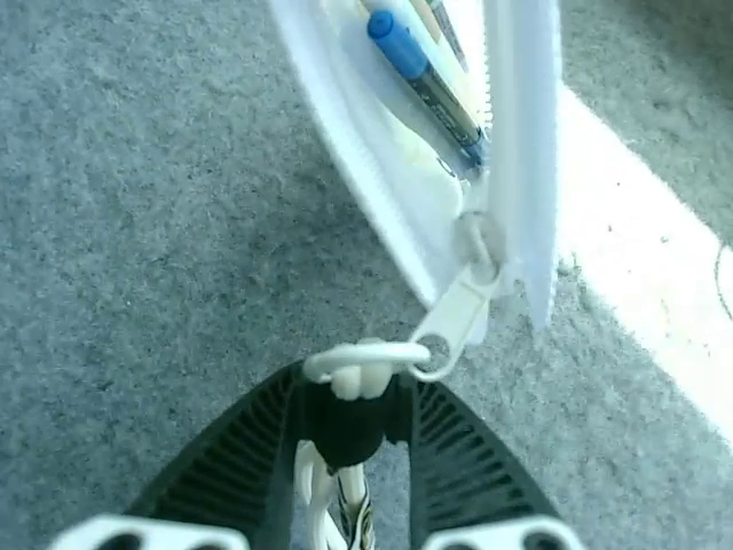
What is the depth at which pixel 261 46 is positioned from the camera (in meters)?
0.279

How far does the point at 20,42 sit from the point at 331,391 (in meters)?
0.264

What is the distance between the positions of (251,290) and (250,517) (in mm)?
160

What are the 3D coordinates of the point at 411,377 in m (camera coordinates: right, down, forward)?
(0.007, 0.022, 0.113)

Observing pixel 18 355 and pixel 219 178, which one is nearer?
pixel 18 355

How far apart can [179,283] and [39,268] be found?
0.057 metres

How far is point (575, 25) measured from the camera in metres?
0.323

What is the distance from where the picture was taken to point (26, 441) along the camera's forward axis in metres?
0.196

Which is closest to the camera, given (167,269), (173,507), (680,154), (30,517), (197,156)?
(173,507)

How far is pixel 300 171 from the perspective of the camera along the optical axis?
25.6cm

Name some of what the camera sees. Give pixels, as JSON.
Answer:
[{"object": "slider", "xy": [481, 241]}, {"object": "white pull ring", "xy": [361, 359]}, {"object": "blue pen", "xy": [418, 69]}]

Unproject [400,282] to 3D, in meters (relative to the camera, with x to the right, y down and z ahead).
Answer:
(0.010, 0.003, 0.244)

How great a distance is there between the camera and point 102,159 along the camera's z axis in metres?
0.241

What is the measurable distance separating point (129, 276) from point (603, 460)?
0.223m

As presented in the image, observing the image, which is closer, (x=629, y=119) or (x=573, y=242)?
(x=573, y=242)

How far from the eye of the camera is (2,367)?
20.3 cm

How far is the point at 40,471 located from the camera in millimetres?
193

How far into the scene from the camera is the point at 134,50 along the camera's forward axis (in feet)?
0.868
